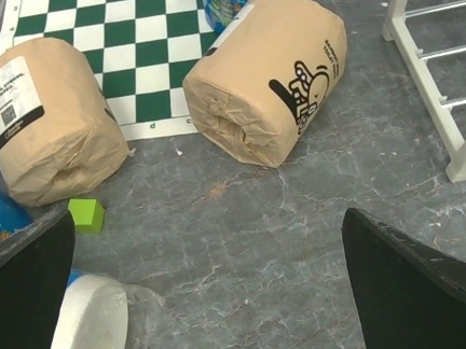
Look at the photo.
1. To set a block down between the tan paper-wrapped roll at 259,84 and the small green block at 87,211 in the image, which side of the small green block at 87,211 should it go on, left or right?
right
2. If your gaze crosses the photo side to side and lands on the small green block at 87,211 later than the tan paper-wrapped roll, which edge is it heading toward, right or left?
left
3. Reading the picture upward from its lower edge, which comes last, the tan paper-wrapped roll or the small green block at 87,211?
the tan paper-wrapped roll
